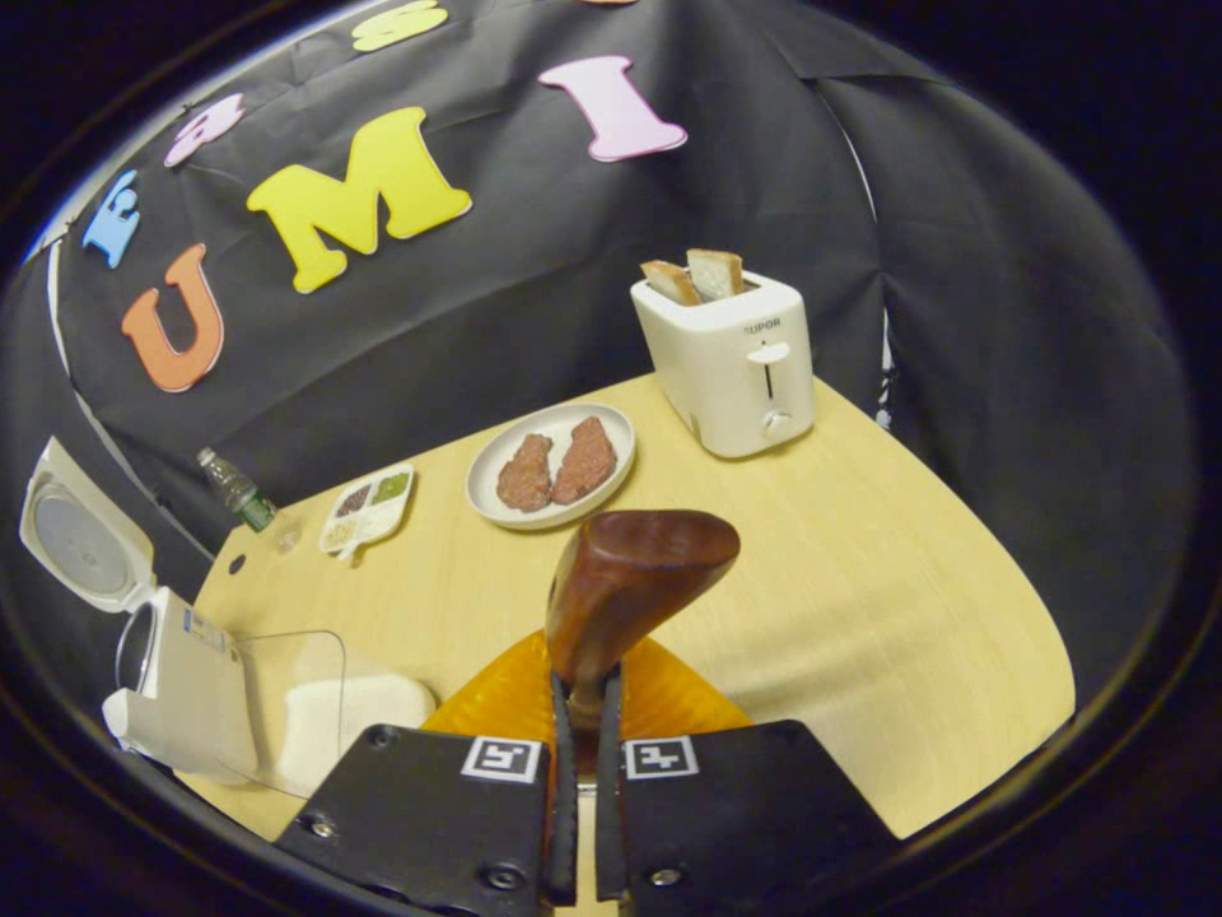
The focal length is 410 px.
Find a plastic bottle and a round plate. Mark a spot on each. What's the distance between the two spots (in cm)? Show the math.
Plastic bottle: pixel (241, 494), depth ≈ 46.1 cm
Round plate: pixel (556, 418), depth ≈ 52.7 cm
Difference across the image ≈ 49.3 cm
Depth difference = 52.7 - 46.1 = 6.6 cm
Distance = √(difference across the image² + depth difference²) = √(49.3² + 6.6²) = 49.7 cm
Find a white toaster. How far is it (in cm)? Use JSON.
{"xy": [727, 345], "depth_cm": 28.8}
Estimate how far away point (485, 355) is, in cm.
66.1
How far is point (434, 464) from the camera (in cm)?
57.4
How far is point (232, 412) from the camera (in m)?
0.614
